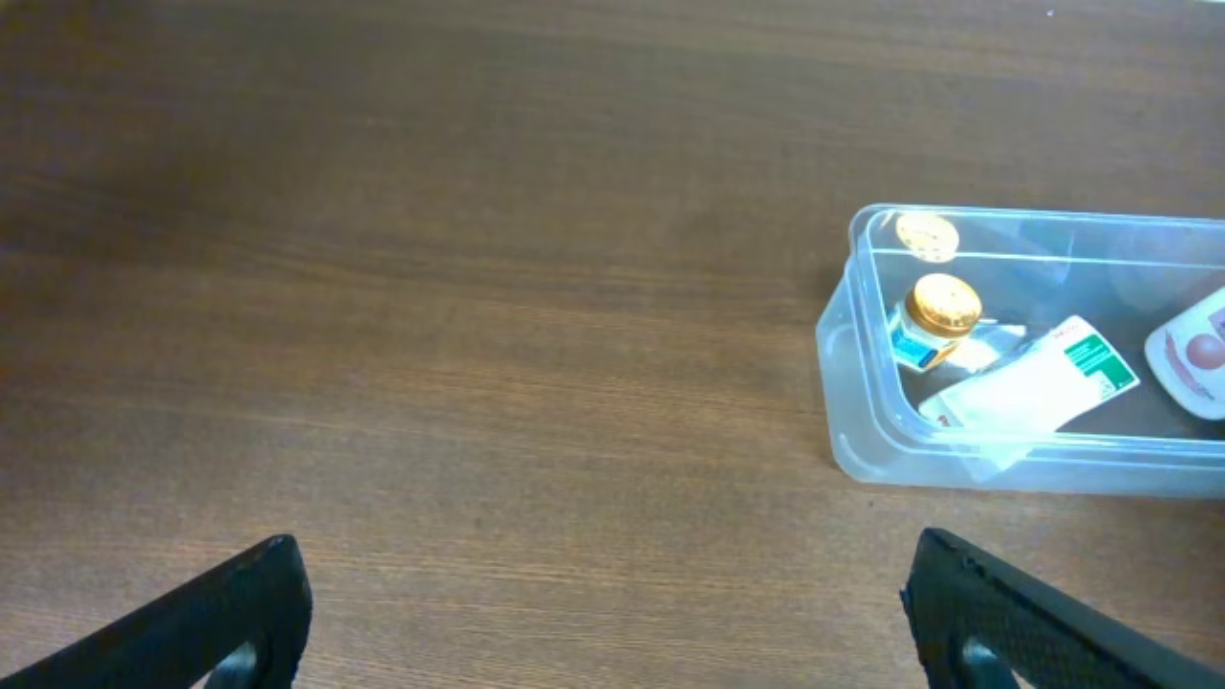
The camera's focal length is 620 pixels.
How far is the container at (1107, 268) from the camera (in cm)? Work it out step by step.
Real size ≈ 15.7 cm
Edges: (1018, 488), (1028, 210)
Apparent size = √((1028 - 1018)² + (488 - 210)²) = 278 px
Distance from the camera = focal length · real size / apparent size = 620 · 15.7 / 278 = 35.0 cm
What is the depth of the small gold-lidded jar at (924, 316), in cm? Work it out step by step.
Real size ≈ 3.9 cm
Edges: (903, 298), (957, 344)
Apparent size = √((957 - 903)² + (344 - 298)²) = 71 px
Distance from the camera = focal length · real size / apparent size = 620 · 3.9 / 71 = 34.1 cm
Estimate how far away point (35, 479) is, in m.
0.336
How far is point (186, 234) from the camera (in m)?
0.419
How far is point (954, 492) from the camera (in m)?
0.358
